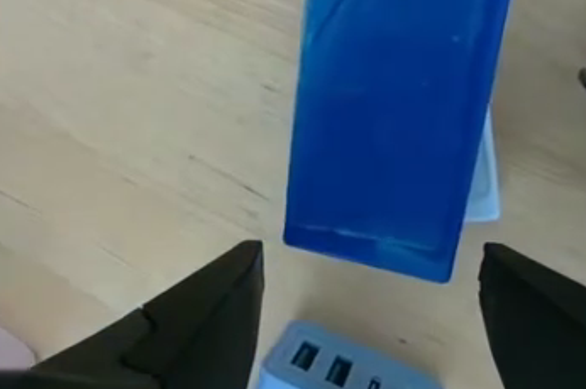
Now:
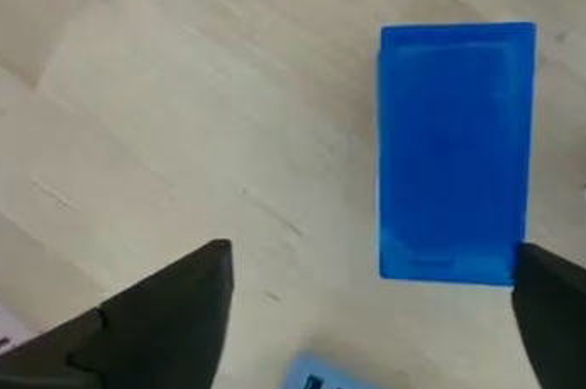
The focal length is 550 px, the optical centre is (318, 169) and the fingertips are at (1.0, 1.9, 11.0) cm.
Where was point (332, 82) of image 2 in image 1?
[265, 10]
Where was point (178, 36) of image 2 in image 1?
out of view
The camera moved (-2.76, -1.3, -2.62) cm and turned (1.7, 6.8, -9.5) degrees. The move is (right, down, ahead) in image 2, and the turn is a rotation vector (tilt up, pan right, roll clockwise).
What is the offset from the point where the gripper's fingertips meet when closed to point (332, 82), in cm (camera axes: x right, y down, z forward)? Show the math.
In image 1: (265, 10)
Lens distortion: small
Without the rotation = (265, 10) rotated by (-1.7, -6.8, 9.5) degrees = (225, 13)
Shift in x = 225 - 332 = -107 px
Pixels from centre = 225 - 318 = -93 px
Depth = (focal length * move right - pixels from centre * move ahead) / shift = (550 * (-2.76) - (-93) * (-2.62)) / (-107) = (-1518 - 243.66) / (-107) = -1761.66 / (-107) = 16.5 cm
Right of the camera = (x - centre x) * depth / focal length = (332 - 318) * 16.5 / 550 = 0.4 cm
Down from the camera = (y - centre y) * depth / focal length = (82 - 169) * 16.5 / 550 = -2.6 cm
From the fingertips = (right, down, depth) - fingertips = (0.4, -2.6, 16.5) - (1.0, 1.9, 11.0) = (-0.6, -4.5, 5.5) cm
Would the fingertips close on that exact spot? no
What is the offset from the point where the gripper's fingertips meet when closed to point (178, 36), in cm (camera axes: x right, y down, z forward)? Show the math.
In image 1: out of view, so can't triangulate
Depth by eye: about 16.8 cm
Right of the camera = (x - centre x) * depth / focal length = (178 - 318) * 16.8 / 550 = -4.3 cm
Down from the camera = (y - centre y) * depth / focal length = (36 - 169) * 16.8 / 550 = -4.1 cm
From the fingertips = (right, down, depth) - fingertips = (-4.3, -4.1, 16.8) - (1.0, 1.9, 11.0) = (-5.3, -6.0, 5.8) cm
Would the fingertips close on that exact spot? no
